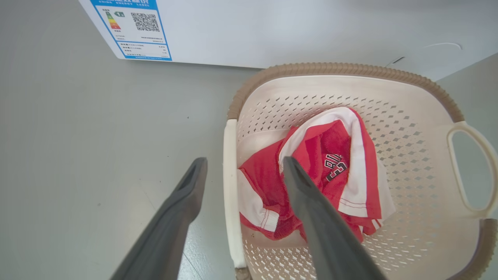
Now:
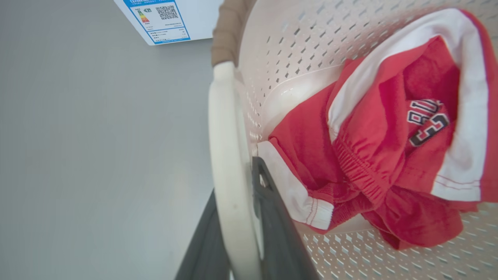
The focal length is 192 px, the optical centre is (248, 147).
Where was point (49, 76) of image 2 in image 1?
out of view
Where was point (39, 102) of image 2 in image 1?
out of view
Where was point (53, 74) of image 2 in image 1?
out of view
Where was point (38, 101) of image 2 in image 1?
out of view
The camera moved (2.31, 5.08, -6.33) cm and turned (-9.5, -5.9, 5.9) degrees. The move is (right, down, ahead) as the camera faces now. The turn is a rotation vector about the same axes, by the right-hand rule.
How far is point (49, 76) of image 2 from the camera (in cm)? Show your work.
In image 1: out of view, so can't triangulate
Estimated depth ≈ 25.8 cm
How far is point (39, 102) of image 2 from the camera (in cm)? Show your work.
In image 1: out of view, so can't triangulate
Estimated depth ≈ 25.8 cm
